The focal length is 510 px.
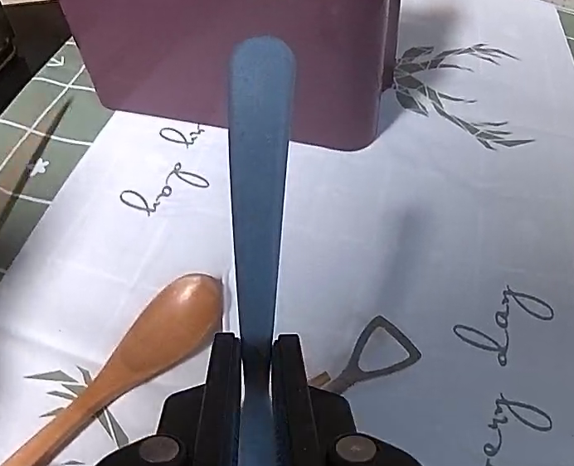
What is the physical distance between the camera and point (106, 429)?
183mm

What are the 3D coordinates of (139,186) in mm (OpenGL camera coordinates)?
(-79, 25, -265)

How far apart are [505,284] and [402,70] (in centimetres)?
16.4

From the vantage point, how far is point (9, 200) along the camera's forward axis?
0.866 feet

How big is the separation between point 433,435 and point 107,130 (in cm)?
24.8

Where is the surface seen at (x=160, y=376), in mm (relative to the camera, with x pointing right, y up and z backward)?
(-50, -58, -196)

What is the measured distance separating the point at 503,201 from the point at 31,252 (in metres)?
0.243

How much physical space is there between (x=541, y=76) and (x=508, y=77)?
0.027 metres

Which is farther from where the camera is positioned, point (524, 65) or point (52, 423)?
point (524, 65)

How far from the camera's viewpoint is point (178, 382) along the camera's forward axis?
7.64 inches

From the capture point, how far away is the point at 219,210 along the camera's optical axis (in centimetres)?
25.1

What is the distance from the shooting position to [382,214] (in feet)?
0.796

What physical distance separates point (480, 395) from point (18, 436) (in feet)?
0.618

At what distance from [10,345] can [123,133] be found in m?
0.145

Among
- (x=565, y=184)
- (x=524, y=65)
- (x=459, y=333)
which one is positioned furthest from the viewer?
(x=524, y=65)

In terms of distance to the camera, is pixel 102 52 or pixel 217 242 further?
pixel 102 52

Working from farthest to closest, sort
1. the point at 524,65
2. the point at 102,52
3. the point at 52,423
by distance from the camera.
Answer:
the point at 524,65 > the point at 102,52 > the point at 52,423

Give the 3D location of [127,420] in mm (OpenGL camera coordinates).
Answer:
(-62, -75, -185)

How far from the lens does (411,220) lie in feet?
0.784

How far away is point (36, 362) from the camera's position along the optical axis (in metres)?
0.202

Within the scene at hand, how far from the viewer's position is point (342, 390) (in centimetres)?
19.0

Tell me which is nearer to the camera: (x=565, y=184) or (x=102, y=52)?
(x=565, y=184)

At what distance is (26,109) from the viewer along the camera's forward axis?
31.0 cm
